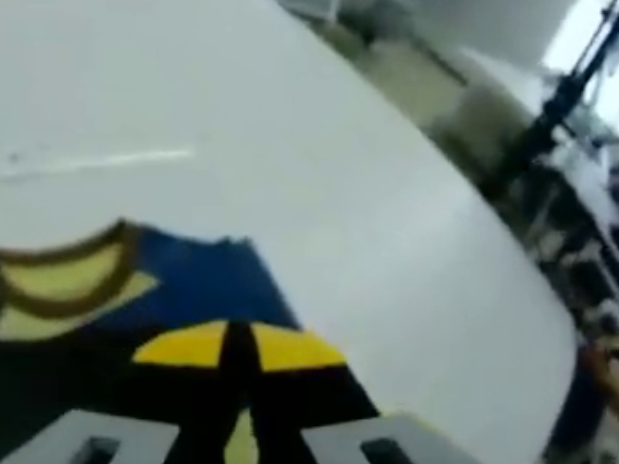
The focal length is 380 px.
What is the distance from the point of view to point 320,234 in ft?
1.429

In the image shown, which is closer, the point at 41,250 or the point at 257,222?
the point at 41,250

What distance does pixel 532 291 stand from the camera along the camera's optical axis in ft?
1.898

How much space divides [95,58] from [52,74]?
0.268ft

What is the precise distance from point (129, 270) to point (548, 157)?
2.529 feet

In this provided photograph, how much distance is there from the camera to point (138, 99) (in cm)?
43.7

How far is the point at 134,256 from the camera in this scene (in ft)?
0.999

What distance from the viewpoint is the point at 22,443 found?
0.173 m

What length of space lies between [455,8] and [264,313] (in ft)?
16.639

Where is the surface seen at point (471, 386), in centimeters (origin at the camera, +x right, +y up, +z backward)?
(19.7, -18.6, -39.5)

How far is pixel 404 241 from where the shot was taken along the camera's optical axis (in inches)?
19.63

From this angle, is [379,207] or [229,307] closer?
[229,307]

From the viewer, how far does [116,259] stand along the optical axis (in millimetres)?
295

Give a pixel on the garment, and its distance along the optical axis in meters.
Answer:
[132,311], 0.278 meters

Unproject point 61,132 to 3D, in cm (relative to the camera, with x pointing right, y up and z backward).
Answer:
(-27.3, 10.3, -34.5)

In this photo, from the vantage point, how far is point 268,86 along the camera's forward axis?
1.967ft

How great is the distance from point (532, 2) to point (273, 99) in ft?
15.236

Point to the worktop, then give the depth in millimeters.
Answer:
[8,88], 336 millimeters

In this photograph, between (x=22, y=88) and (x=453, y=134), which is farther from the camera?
(x=453, y=134)
